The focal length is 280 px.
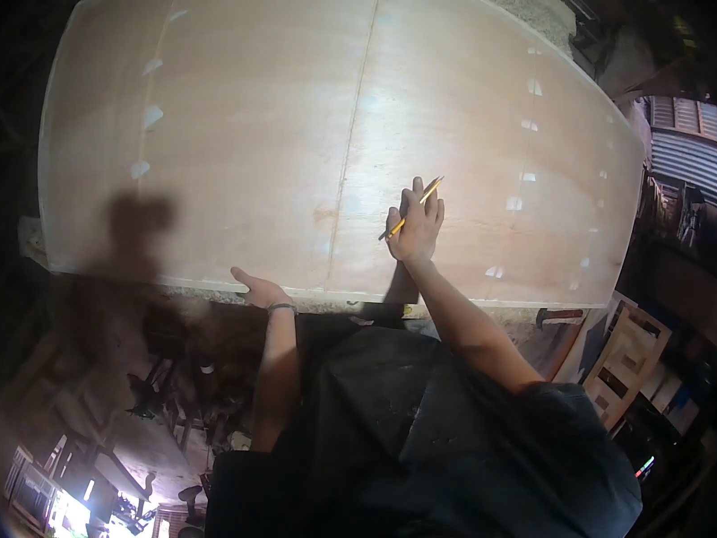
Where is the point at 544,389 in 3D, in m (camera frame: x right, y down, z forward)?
(0.206, 0.131, 0.232)

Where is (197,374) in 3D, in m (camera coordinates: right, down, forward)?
(-1.025, 0.667, 1.448)

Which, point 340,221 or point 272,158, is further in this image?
point 340,221

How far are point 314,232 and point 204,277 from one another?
0.254 meters

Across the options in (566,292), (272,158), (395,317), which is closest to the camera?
(272,158)

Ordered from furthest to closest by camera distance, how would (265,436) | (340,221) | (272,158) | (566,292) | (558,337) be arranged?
1. (558,337)
2. (566,292)
3. (340,221)
4. (272,158)
5. (265,436)

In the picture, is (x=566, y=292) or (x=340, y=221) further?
(x=566, y=292)

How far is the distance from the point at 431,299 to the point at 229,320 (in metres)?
1.343

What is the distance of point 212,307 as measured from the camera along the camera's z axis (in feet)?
4.574

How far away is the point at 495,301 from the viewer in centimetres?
68.5

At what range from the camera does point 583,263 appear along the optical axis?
2.340 ft

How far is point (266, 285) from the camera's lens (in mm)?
527

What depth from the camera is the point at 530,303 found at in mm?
745

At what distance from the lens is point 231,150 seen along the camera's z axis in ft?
1.450

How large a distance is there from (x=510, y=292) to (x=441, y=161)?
17.20 inches

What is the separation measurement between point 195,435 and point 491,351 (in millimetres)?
2268

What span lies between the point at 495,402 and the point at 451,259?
0.416 metres

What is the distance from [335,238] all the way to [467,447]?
434mm

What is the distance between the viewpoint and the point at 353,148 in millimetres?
470

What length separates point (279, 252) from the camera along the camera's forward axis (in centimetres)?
52.4

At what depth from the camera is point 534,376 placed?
26.3 cm

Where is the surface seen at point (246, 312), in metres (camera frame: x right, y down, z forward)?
(-0.652, 0.251, 1.494)

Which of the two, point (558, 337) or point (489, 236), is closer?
point (489, 236)
